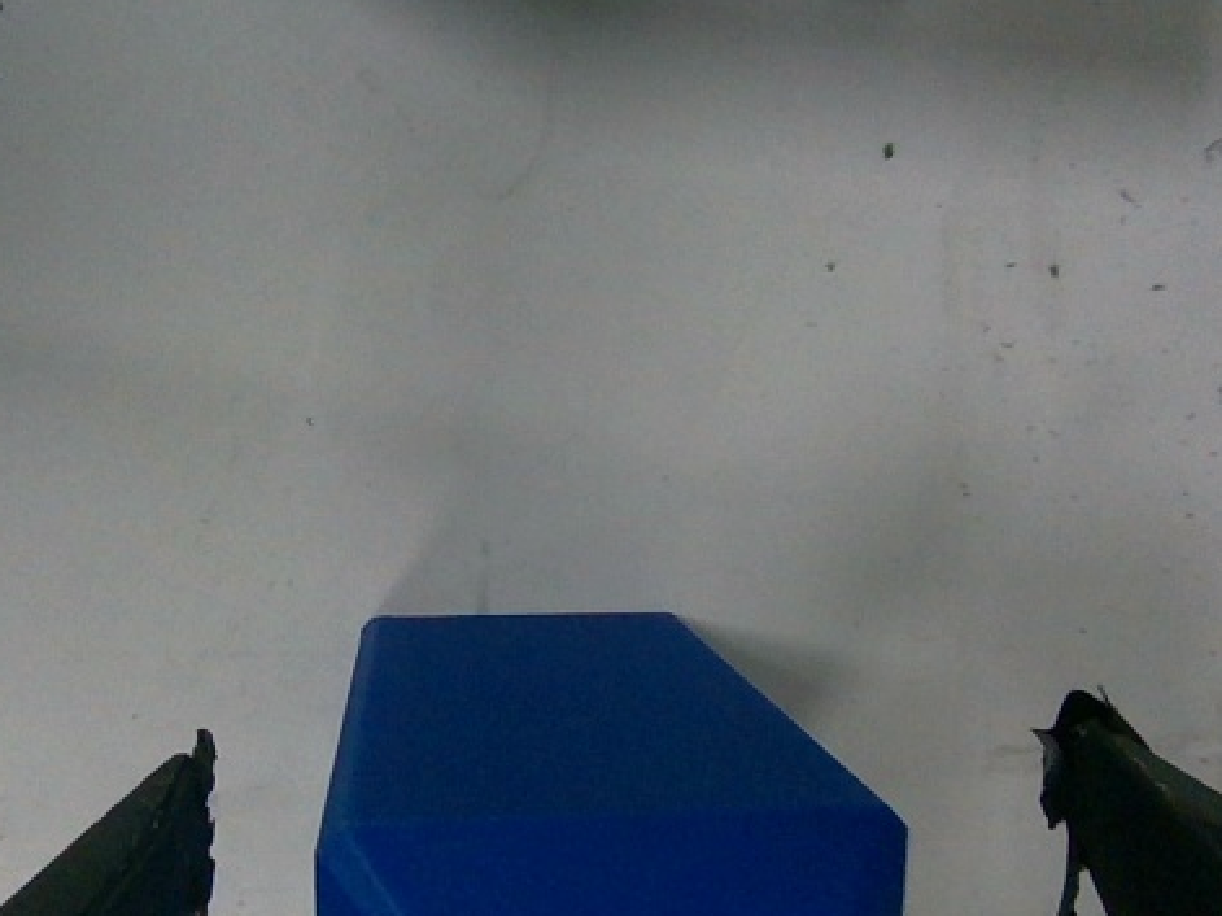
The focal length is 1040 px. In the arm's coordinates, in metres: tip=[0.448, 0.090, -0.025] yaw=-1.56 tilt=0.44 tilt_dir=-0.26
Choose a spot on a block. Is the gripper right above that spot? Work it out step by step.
Block: at (598, 857)
Spot straight below the gripper: (588, 760)
Gap right in the image ≈ -0.004 m
Gap up in the image ≈ 0.000 m
Image right, in the arm's axes = (cos(yaw), sin(yaw)) = (cos(-1.56), sin(-1.56)) = (0.011, -1.000)
Image up, in the arm's axes = (-sin(yaw), cos(yaw)) = (1.000, 0.011)
Move = gap right × image right + gap up × image up = -0.004 × (0.011, -1.000) + 0.000 × (1.000, 0.011) = (0.000, 0.004) m
Target = tip + move = (0.448, 0.090) + (0.000, 0.004) = (0.448, 0.094) m
Distance to move = √(0.000² + 0.004²) = 0.004 m
Lined up (within 0.02 m)? 0.004 < 0.02, so yes
